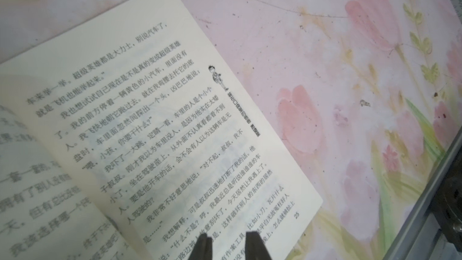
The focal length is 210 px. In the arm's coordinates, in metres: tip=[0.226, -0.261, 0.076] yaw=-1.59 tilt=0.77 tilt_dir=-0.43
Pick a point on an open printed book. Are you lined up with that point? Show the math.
Open printed book: at (161, 109)
Going straight down, the gripper lands at: (204, 224)
Offset right in the image ≈ -0.032 m
Offset up in the image ≈ 0.071 m
Image right, in the arm's axes = (cos(yaw), sin(yaw)) = (cos(-1.59), sin(-1.59)) = (-0.019, -1.000)
Image up, in the arm's axes = (-sin(yaw), cos(yaw)) = (1.000, -0.019)
Move = offset right * image right + offset up * image up = -0.032 * (-0.019, -1.000) + 0.071 * (1.000, -0.019) = (0.072, 0.031) m
Goal = tip + move = (0.226, -0.261) + (0.072, 0.031) = (0.298, -0.230) m
Length of the move = sqrt(0.072^2 + 0.031^2) = 0.078 m
Lined up (within 0.02 m)? 0.078 >= 0.02, so no
